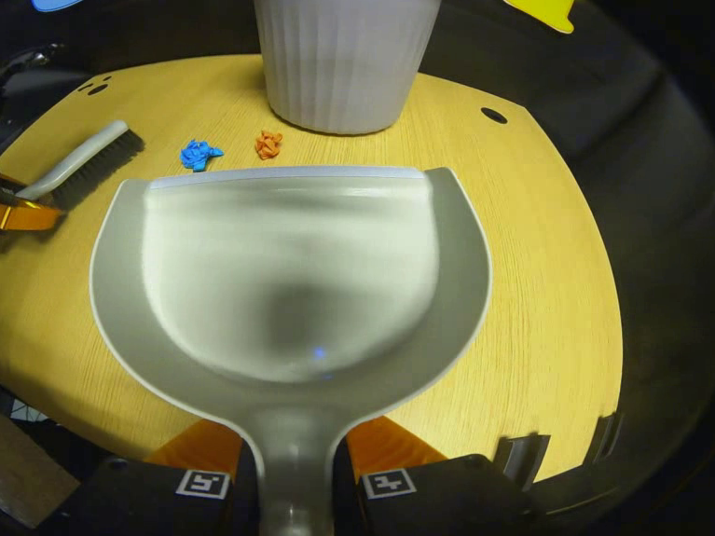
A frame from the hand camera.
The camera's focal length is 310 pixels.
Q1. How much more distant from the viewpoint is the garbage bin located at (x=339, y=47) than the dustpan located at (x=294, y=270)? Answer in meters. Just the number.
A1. 0.048

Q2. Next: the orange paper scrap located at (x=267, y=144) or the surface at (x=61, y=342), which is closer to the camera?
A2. surface at (x=61, y=342)

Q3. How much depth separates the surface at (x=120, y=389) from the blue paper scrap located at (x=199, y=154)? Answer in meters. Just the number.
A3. 0.113

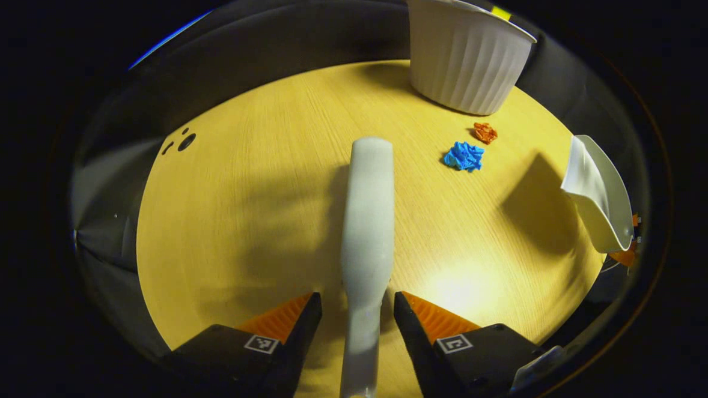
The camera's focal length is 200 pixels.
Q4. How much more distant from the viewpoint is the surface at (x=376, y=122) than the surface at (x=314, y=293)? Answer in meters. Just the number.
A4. 0.114

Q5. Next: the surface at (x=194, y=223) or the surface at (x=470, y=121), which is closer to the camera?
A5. surface at (x=194, y=223)

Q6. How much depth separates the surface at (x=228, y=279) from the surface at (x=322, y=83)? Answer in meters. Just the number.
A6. 0.149

